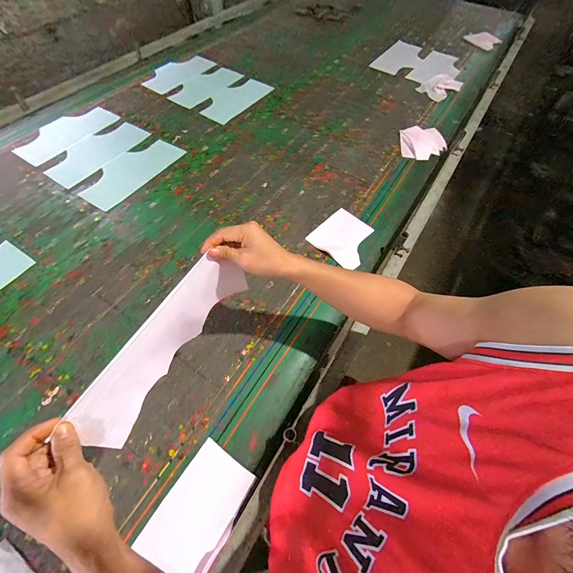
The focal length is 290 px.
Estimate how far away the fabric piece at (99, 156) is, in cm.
87.9
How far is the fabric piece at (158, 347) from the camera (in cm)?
41.8
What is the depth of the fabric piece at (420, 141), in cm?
95.9
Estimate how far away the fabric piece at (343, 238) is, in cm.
74.7
